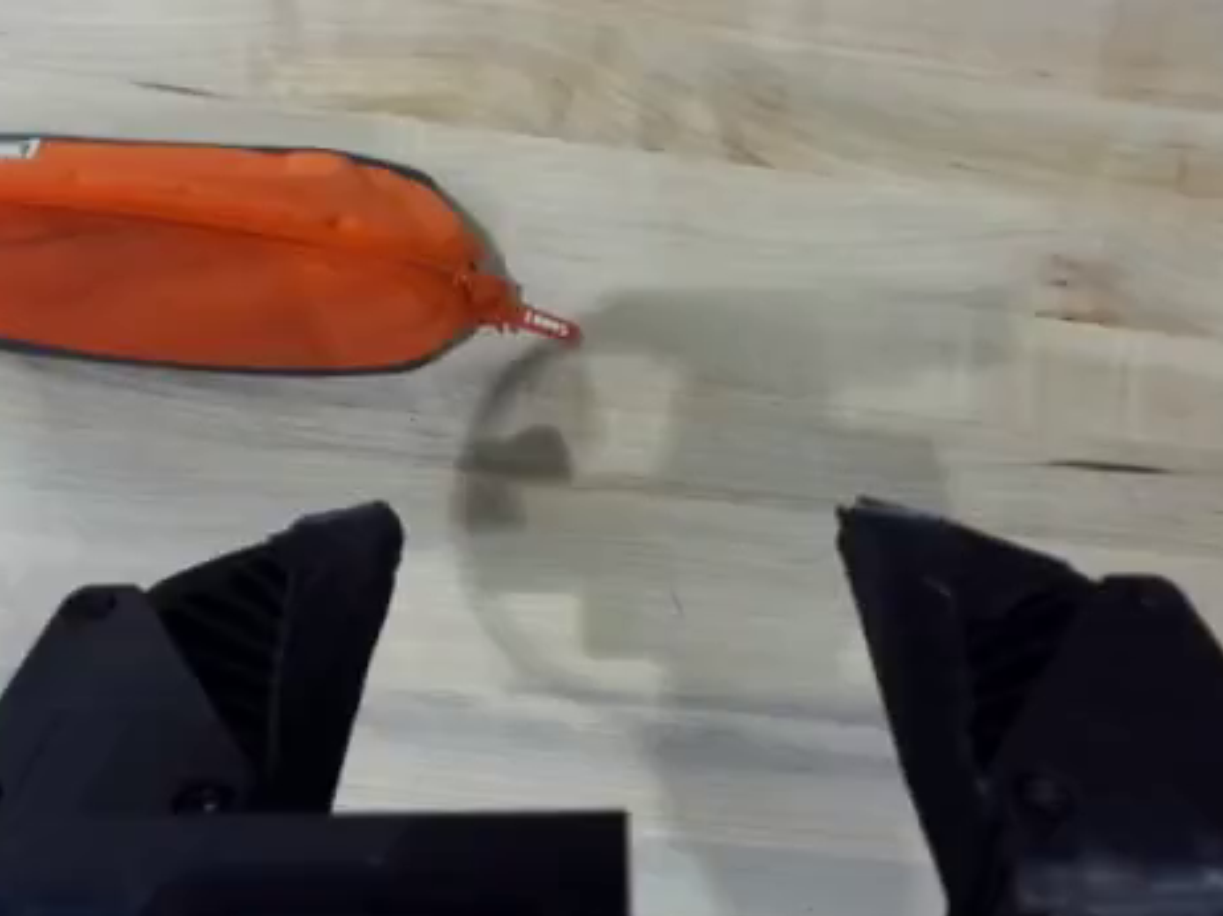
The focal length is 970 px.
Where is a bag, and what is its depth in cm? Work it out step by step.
Position in the image: (162, 252)
Endpoints: (161, 363), (172, 144)
Size in the image = sqrt((172 - 161)^2 + (363 - 144)^2) = 219 px
Actual size ≈ 7.5 cm
Distance = focal length * actual size / size in the image = 970 * 7.5 / 219 = 33.2 cm
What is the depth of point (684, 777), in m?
0.407
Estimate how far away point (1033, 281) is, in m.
0.397
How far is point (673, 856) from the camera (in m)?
0.409
